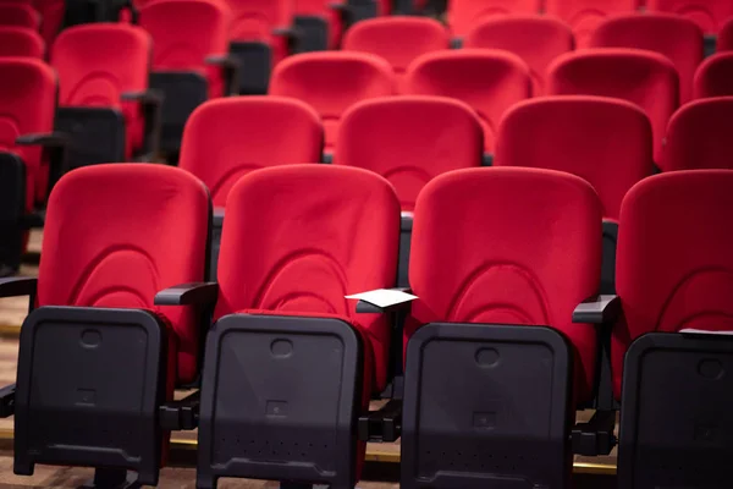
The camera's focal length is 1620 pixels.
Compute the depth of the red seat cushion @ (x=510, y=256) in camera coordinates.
About 4.656 m.
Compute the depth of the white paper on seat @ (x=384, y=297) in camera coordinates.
About 4.427 m.
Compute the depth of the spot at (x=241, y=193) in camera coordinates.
About 4.818 m.
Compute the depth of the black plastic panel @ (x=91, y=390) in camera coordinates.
About 4.545 m.
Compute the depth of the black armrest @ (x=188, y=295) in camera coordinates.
About 4.561 m.
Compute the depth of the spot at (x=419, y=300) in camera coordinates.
About 4.646 m.
